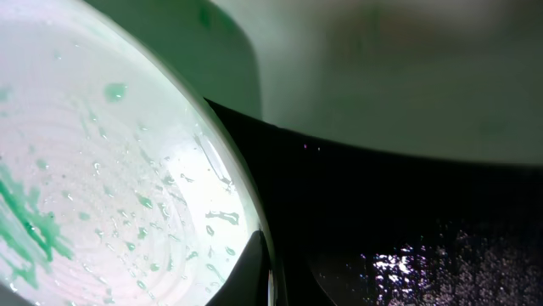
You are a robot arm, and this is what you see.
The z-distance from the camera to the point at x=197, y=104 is 9.9cm.
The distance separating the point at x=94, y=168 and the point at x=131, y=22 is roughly 6.1cm.
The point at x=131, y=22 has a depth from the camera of 9.6cm.
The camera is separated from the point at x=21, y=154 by 12.2cm.
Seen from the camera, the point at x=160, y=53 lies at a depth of 9.7cm.
